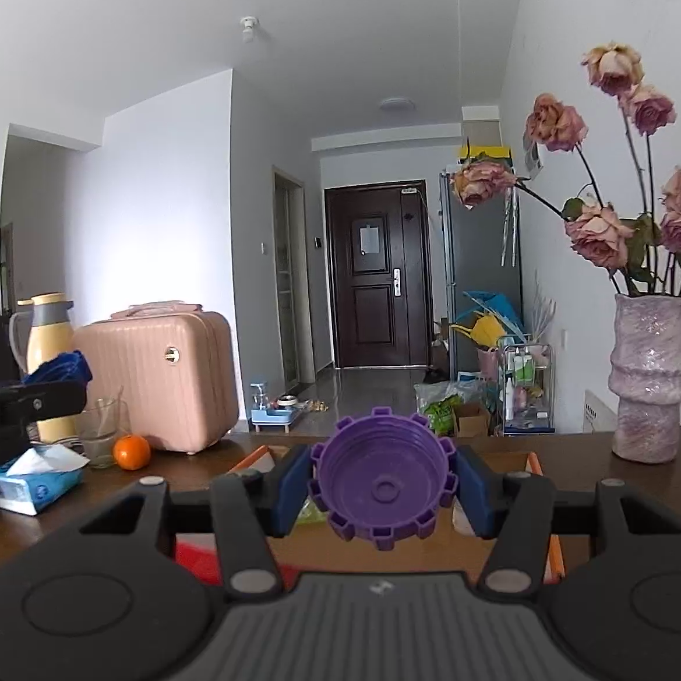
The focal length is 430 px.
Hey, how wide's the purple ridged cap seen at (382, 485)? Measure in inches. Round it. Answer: approx. 2 inches
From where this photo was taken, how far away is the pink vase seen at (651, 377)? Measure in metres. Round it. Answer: approx. 0.51 metres
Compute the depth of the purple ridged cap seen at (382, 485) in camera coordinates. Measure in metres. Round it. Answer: approx. 0.14 metres
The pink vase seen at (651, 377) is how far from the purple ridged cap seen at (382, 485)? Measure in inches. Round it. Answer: approx. 20 inches
